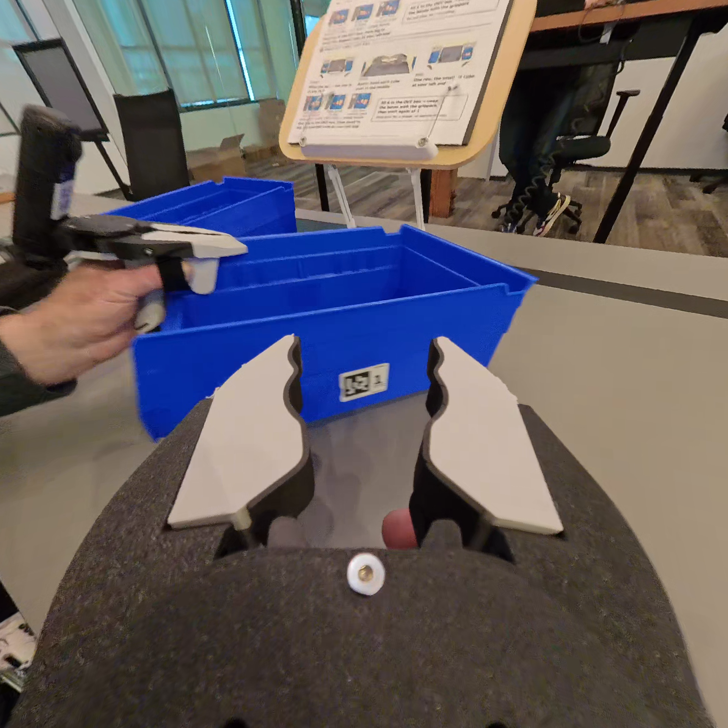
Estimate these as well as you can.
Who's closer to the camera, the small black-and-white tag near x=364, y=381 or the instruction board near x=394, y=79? the small black-and-white tag
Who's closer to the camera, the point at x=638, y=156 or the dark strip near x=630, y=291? the dark strip near x=630, y=291
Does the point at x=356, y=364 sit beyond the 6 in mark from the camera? yes
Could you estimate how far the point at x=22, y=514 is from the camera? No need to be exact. roughly 25 cm
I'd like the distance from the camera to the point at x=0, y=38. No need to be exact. roughly 318 cm
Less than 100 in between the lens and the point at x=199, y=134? no
